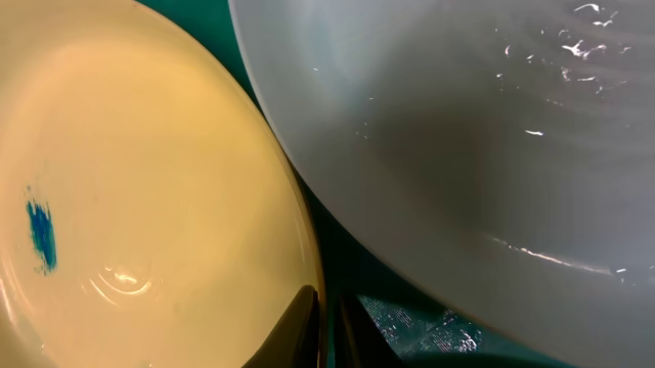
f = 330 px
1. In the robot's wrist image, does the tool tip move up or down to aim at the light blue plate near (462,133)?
up
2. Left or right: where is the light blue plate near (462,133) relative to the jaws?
right
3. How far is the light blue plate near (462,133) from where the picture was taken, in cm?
8.4
